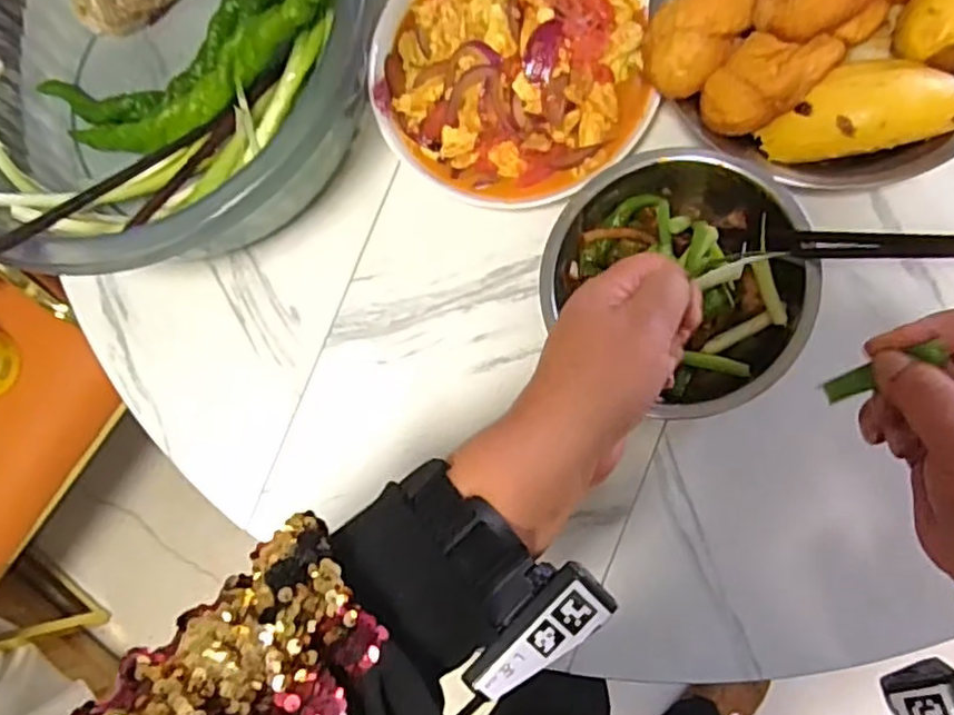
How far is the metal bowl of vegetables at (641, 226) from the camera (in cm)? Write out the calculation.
Endpoints: (539, 282), (821, 282)
Real span ~ 18.2 cm
Span in the image = 821 - 539 = 282 px
Focal length ~ 720 px
Distance from the camera = focal length * real span / span in the image = 720 * 18.2 / 282 = 46.5 cm
